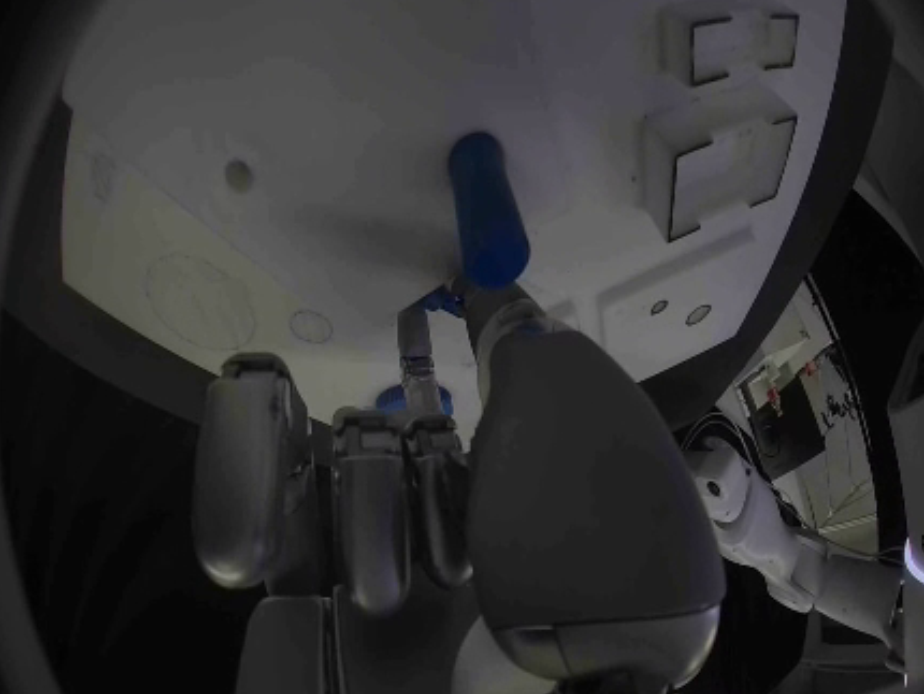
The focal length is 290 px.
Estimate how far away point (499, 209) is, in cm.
6.1
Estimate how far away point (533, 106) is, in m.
0.068
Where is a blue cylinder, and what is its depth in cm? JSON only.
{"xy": [493, 241], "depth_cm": 5.9}
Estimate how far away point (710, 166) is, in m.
0.078
